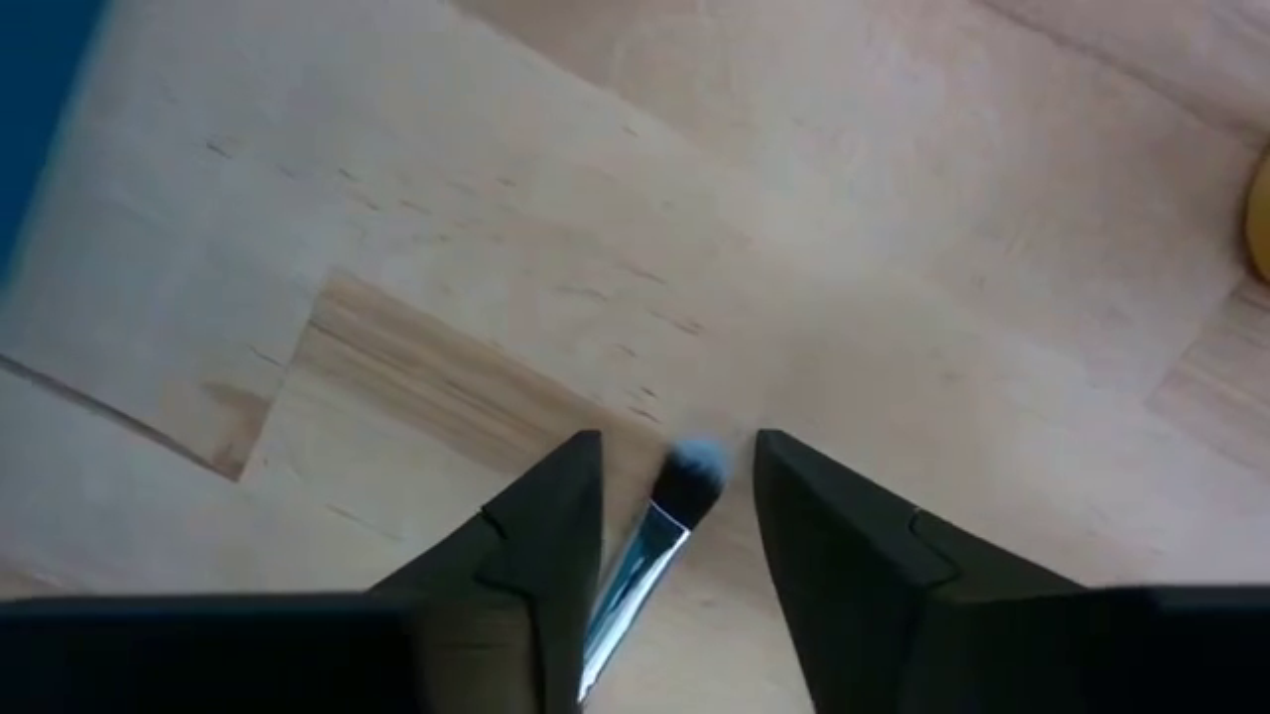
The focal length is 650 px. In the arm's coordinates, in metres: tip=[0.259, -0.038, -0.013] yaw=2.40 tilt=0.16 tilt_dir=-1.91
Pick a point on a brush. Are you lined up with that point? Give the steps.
Brush: at (659, 520)
Going straight down, the gripper lands at: (693, 458)
Gap right in the image ≈ -0.005 m
Gap up in the image ≈ -0.012 m
Image right, in the arm's axes = (cos(yaw), sin(yaw)) = (cos(2.40), sin(2.40)) = (-0.737, 0.675)
Image up, in the arm's axes = (-sin(yaw), cos(yaw)) = (-0.675, -0.737)
Move = gap right × image right + gap up × image up = -0.005 × (-0.737, 0.675) + (-0.012) × (-0.675, -0.737) = (0.012, 0.005) m
Target = tip + move = (0.259, -0.038) + (0.012, 0.005) = (0.271, -0.033) m
Distance to move = √(0.012² + 0.005²) = 0.013 m
Lined up (within 0.02 m)? 0.013 < 0.02, so yes
